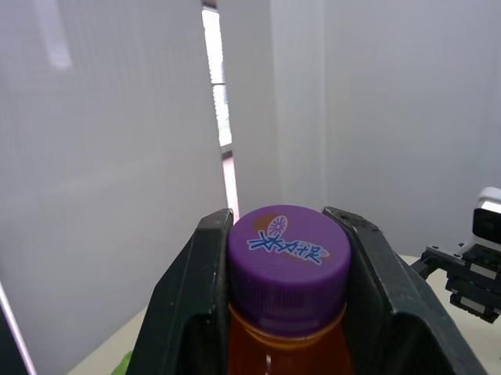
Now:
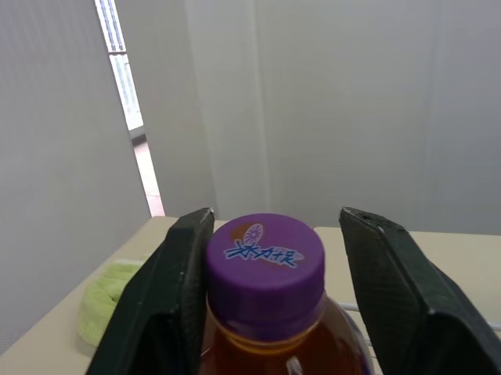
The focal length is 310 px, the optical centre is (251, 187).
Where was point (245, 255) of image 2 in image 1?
on the gripper
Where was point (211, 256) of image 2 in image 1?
on the gripper
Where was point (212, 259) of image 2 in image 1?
on the gripper
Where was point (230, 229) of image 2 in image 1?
on the gripper
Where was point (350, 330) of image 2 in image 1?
on the gripper
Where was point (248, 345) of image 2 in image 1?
on the gripper
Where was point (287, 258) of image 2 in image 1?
on the gripper
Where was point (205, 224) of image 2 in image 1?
on the gripper
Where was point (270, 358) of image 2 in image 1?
on the gripper
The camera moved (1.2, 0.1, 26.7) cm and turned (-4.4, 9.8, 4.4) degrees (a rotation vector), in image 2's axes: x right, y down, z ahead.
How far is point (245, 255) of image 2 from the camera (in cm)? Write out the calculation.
Same point in image 1: it moves with the camera, so can't triangulate
Depth by eye ≈ 7.3 cm
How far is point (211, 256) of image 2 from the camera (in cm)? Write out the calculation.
Same point in image 1: it moves with the camera, so can't triangulate
Depth by eye ≈ 7.4 cm
